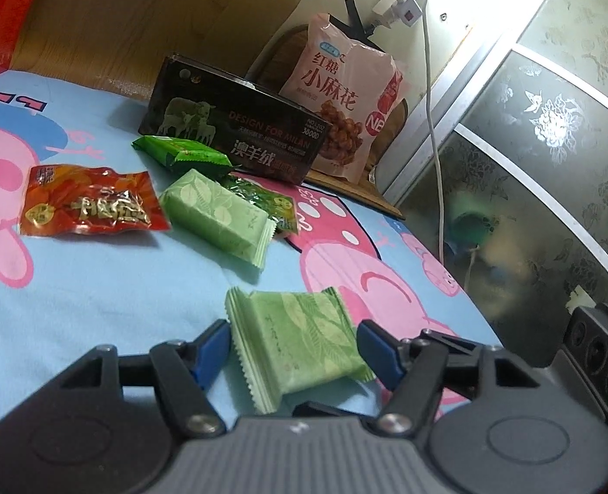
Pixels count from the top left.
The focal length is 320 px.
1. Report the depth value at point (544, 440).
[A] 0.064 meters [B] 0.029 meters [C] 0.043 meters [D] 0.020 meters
C
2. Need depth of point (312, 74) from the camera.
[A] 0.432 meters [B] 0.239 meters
A
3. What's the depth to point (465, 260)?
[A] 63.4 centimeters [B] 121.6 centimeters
A
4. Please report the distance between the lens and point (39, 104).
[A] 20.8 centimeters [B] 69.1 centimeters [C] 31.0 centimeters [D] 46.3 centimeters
A
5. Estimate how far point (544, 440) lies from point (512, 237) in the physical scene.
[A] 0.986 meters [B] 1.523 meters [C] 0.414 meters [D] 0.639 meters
D
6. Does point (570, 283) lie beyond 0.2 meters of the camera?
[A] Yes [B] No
A
